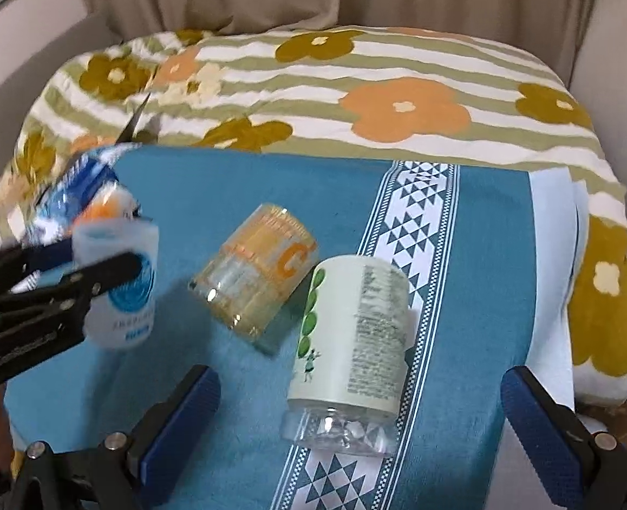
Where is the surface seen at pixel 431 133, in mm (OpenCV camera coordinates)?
(226, -244, 597)

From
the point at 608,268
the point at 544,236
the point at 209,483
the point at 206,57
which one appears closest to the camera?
the point at 209,483

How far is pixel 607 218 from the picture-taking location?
35.3 centimetres

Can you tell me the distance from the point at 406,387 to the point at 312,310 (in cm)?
8.1

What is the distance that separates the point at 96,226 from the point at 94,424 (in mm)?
166

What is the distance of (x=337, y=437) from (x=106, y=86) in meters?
1.36

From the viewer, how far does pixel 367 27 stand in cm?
100.7

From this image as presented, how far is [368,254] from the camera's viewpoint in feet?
0.84

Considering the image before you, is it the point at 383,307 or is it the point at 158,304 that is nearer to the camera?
the point at 383,307

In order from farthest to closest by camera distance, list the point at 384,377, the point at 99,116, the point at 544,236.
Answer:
the point at 99,116, the point at 544,236, the point at 384,377

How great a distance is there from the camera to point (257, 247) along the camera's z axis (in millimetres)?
204

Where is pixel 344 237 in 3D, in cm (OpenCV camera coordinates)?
(2.5, -1.4, 26.8)

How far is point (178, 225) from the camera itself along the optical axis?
12.32 inches

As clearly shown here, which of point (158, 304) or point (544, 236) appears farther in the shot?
point (158, 304)

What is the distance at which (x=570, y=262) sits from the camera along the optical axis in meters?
0.17

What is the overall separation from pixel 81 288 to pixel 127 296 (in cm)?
4.8

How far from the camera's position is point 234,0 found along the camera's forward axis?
1.09 metres

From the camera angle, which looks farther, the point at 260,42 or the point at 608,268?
the point at 260,42

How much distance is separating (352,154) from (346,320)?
0.49 metres

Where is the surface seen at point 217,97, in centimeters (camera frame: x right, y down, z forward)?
(-28.7, -45.0, 85.7)

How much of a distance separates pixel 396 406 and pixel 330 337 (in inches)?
1.92

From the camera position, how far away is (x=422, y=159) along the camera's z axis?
1.833ft

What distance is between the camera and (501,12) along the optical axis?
0.83 m
